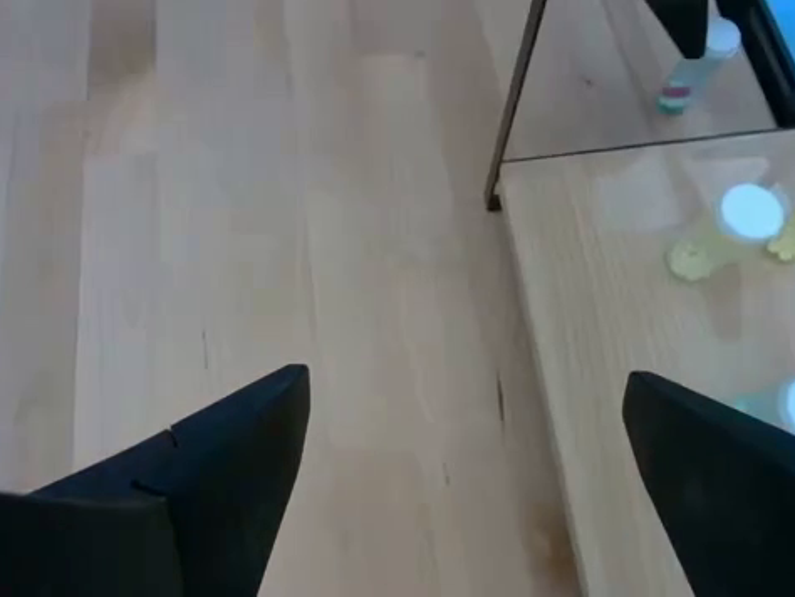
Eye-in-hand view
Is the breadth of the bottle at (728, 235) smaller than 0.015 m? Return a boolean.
False
